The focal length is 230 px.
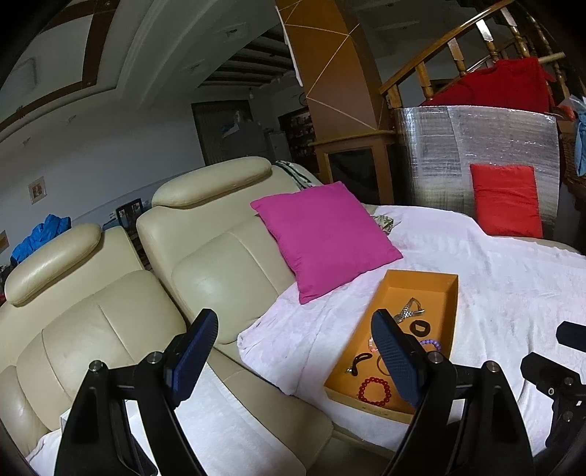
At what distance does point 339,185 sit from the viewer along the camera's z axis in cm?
85.5

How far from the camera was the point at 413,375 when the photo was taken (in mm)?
67

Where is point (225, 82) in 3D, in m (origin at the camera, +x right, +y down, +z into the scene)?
(-1.325, -3.339, 3.370)

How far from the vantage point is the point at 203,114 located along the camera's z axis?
12.181 feet

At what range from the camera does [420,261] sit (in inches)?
26.25

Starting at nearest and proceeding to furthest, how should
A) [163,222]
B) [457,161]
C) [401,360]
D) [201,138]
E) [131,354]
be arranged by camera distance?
[401,360] < [131,354] < [163,222] < [457,161] < [201,138]

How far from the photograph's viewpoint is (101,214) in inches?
99.62

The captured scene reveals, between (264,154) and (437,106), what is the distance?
3988 mm

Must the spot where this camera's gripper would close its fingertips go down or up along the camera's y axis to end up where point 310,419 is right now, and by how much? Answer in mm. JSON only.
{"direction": "down", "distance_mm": 298}

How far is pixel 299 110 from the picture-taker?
4466 millimetres

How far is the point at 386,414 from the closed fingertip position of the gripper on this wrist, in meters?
0.309

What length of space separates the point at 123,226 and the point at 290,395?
8.801ft

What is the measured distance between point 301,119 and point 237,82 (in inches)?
67.96

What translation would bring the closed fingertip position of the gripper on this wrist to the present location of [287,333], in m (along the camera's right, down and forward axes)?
(-0.011, 0.177, 0.422)

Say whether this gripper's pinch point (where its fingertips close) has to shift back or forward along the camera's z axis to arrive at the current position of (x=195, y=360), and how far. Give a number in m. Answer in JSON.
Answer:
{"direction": "back", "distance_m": 0.045}

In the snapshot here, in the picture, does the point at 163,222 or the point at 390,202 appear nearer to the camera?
the point at 163,222

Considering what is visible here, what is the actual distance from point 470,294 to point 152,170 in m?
4.313

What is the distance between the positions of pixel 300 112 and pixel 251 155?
5.369ft

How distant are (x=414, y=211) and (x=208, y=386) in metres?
0.971

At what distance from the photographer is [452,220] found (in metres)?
0.735

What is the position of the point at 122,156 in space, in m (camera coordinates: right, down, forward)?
(-2.861, -1.594, 2.749)

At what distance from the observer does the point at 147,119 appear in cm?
292.2

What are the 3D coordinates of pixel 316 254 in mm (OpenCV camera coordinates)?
(70, 10, 651)

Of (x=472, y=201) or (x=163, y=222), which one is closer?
(x=163, y=222)

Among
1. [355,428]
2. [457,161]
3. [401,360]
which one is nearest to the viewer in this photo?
[401,360]

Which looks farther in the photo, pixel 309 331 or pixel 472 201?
pixel 472 201

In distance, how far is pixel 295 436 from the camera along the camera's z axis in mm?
310
